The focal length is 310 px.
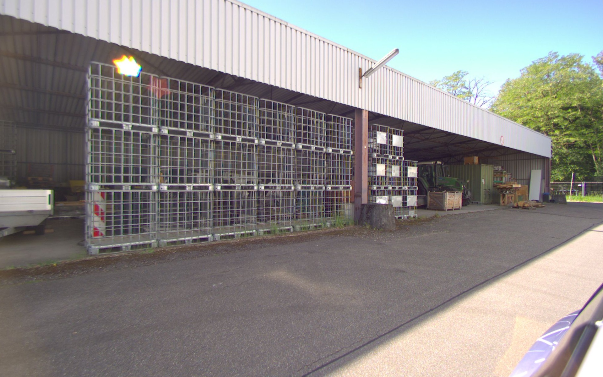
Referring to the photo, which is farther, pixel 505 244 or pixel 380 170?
pixel 380 170

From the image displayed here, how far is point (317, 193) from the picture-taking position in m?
10.1

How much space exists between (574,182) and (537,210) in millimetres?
26548

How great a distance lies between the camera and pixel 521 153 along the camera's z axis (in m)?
29.6

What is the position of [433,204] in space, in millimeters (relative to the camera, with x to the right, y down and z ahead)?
(7423, 1020, 17022)

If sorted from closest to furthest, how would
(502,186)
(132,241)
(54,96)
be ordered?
(132,241)
(54,96)
(502,186)

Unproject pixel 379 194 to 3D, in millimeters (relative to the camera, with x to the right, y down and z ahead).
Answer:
(3178, 350, 12090)

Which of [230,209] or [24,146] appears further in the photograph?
[24,146]

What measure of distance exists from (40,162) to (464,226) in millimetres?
20051

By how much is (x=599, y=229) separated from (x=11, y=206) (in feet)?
53.0

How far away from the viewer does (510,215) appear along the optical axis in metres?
14.4

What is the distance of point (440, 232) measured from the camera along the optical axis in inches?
363

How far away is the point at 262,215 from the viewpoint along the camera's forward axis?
9.73 m

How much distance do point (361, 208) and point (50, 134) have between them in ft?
55.1

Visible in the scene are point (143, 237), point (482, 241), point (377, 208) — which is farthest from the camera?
point (377, 208)

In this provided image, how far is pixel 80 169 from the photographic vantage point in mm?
17406

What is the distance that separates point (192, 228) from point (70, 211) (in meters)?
5.70

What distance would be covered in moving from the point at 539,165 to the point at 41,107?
120 ft

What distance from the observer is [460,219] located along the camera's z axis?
42.2 feet

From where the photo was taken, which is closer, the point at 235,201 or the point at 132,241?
the point at 132,241

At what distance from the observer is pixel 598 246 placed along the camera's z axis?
300 inches

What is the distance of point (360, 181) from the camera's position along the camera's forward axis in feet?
36.1

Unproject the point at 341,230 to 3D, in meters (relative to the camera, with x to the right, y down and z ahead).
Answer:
(1.30, 1.29, 9.17)
